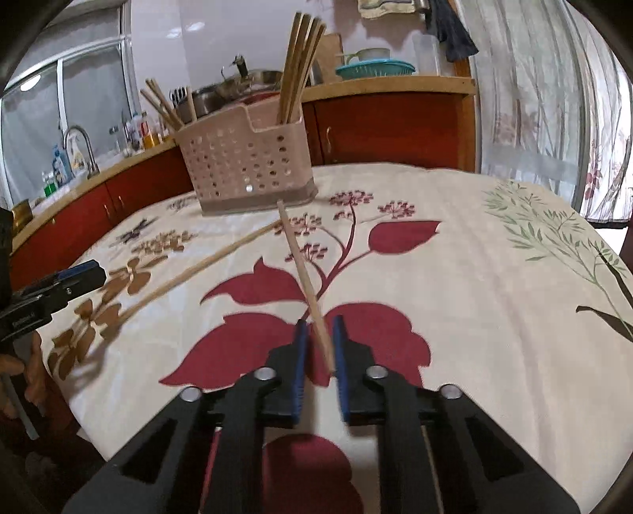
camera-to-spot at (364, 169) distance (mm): 408
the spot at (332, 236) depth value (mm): 221
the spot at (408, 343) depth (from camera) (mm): 117
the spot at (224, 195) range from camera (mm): 309
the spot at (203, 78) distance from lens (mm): 1144
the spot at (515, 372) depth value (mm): 84
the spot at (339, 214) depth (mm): 257
